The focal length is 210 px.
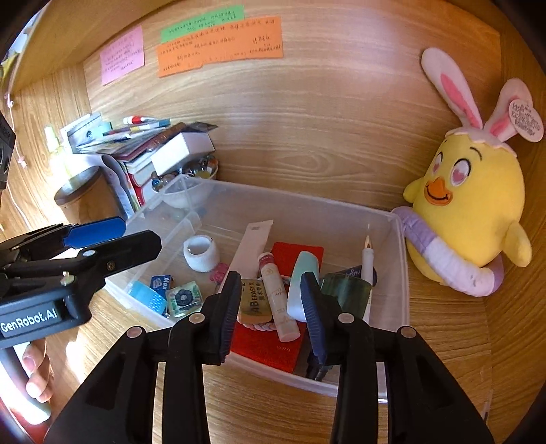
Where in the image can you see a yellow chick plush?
(467, 205)

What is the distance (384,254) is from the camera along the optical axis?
0.606ft

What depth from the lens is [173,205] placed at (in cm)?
24.3

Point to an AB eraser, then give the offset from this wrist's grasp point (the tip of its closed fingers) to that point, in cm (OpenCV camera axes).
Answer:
(255, 304), offset (-1.2, 2.3, 2.6)

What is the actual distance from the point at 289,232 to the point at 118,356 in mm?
201

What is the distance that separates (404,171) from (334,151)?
0.361ft

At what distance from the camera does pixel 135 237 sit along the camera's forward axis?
0.340 feet

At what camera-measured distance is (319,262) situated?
19.9 cm

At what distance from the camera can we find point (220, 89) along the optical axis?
25.5cm

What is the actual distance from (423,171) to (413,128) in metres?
0.067

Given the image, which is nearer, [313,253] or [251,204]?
[313,253]

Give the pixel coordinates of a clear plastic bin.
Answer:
(403, 272)

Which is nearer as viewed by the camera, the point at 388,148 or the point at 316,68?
the point at 316,68

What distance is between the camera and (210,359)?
6.4 cm

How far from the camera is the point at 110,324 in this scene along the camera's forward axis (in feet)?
0.570

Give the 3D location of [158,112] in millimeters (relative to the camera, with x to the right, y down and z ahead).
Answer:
(-198, -206, 300)

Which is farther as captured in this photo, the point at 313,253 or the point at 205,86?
the point at 205,86

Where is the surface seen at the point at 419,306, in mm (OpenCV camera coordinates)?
(164, 87, 176)

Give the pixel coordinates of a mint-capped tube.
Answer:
(297,290)

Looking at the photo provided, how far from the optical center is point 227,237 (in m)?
0.268

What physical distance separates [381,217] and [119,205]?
0.370m
